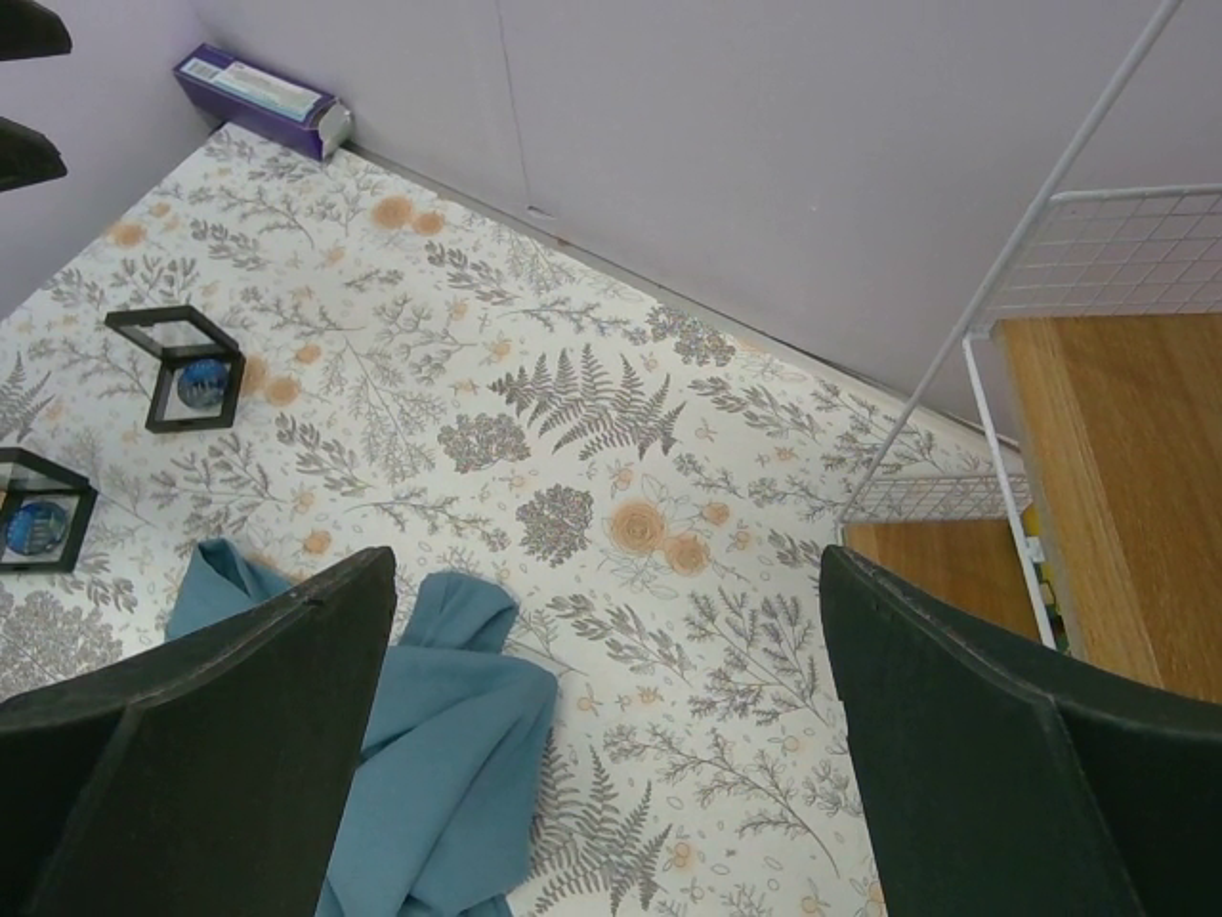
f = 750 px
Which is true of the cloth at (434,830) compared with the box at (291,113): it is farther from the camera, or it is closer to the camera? closer
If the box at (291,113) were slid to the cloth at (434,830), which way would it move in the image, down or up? down
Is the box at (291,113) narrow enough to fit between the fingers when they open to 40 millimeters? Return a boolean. false
